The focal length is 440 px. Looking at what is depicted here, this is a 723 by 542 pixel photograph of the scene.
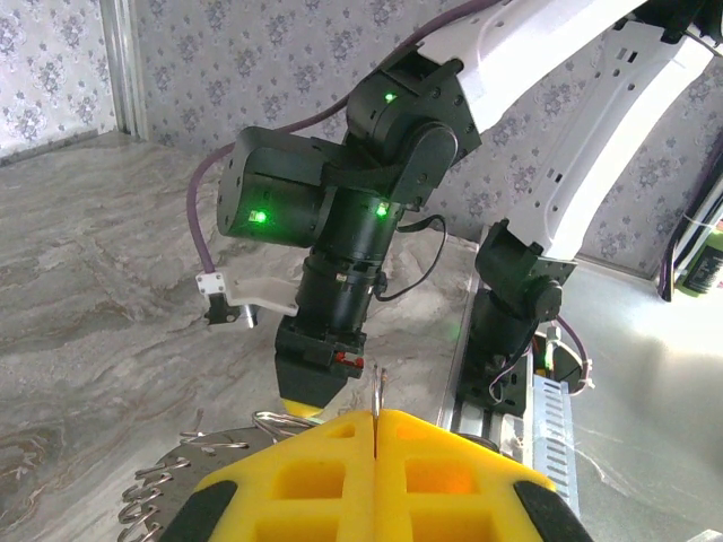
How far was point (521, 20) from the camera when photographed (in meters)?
0.27

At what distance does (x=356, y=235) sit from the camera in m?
0.29

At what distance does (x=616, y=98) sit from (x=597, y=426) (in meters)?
0.31

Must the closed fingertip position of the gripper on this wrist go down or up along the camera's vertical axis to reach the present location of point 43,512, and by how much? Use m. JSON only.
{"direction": "down", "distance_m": 0.128}

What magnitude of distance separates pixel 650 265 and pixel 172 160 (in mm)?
832

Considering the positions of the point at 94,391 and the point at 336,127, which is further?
the point at 336,127

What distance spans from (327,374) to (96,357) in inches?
9.44

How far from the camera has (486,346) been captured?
48.9cm

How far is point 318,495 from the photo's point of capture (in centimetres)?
7.3

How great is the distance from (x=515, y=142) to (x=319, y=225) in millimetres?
526

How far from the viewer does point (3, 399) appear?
35.7 cm

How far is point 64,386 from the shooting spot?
1.236 ft

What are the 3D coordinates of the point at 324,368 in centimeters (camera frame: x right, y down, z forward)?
(-3.0, 6.9, 31.7)

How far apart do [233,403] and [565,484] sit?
11.91 inches

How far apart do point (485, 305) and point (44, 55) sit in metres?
0.78

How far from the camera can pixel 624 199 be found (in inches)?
27.33

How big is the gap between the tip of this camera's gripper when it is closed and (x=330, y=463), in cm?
2.4

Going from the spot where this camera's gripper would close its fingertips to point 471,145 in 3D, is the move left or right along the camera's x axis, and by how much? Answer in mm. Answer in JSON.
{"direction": "right", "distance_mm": 68}

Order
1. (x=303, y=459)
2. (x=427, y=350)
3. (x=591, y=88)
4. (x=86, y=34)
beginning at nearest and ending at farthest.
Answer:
(x=303, y=459) < (x=591, y=88) < (x=427, y=350) < (x=86, y=34)

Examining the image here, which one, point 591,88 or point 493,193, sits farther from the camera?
point 493,193

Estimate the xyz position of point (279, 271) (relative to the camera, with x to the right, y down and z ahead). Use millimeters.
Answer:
(-111, 0, 565)

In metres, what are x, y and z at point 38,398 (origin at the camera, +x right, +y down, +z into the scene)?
(-0.272, 0.105, 0.364)

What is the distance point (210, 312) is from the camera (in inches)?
12.92

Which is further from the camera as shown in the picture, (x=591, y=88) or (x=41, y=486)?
(x=591, y=88)

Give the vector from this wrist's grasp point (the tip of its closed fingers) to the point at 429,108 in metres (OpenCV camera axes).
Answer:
(0.036, -0.133, 0.172)

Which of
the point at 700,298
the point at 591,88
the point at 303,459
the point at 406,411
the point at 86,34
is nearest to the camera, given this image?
the point at 303,459

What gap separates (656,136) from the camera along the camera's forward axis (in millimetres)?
639
